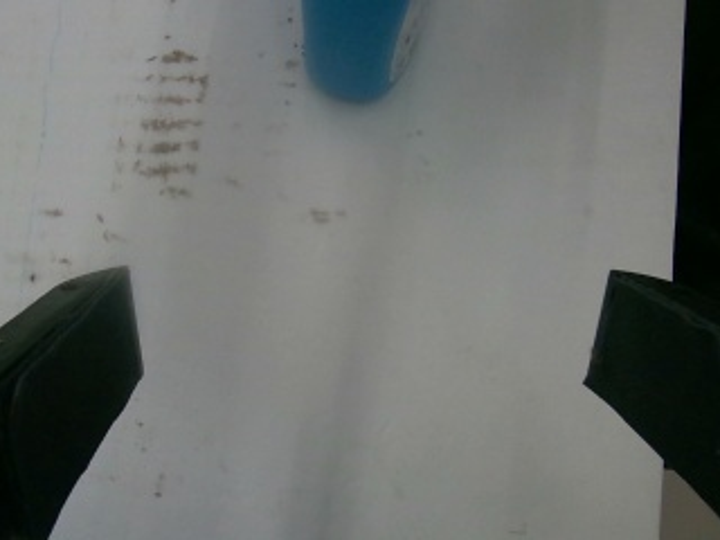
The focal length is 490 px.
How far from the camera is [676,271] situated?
0.36 m

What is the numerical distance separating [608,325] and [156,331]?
7.37 inches

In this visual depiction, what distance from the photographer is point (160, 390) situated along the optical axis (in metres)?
0.21

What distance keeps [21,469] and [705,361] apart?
9.3 cm

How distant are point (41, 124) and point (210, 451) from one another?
0.17 metres

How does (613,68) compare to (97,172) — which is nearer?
(97,172)

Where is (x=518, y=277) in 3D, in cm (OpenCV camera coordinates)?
(7.1, 0.4, 23.0)

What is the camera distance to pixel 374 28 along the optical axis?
0.18 m

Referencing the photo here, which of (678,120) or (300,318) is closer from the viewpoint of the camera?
(300,318)

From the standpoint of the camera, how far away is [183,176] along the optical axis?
0.733ft

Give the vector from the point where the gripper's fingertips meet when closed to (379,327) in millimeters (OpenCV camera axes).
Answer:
(9, 18, 109)

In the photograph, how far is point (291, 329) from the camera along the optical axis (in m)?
0.22

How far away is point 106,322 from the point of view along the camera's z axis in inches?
3.09

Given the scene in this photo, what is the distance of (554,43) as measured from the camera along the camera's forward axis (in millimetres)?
241

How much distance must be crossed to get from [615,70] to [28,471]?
27.3 cm

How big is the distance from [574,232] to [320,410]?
5.58 inches

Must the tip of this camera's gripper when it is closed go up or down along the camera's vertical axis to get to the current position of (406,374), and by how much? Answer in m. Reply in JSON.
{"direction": "down", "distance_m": 0.039}

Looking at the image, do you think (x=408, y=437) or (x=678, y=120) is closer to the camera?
(x=408, y=437)

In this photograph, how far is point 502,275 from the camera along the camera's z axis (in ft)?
0.75

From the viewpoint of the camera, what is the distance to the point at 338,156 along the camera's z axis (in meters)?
0.23

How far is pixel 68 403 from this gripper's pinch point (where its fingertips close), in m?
0.06

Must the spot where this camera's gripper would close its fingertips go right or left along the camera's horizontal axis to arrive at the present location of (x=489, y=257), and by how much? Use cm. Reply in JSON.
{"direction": "right", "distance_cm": 5.9}

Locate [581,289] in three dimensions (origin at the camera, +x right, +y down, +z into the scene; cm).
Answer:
(10.0, 0.9, 23.1)

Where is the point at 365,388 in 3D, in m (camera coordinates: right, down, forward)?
(0.002, 0.053, 0.220)

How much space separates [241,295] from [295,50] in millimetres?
120
